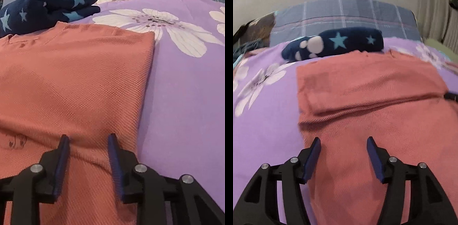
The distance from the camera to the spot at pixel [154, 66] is 151mm.
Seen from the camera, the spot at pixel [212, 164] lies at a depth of 90mm.
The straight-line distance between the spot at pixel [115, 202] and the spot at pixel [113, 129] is 52mm.
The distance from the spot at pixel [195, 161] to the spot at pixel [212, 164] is 14mm.
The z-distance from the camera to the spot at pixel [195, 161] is 94mm.
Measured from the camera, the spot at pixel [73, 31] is 205mm away.
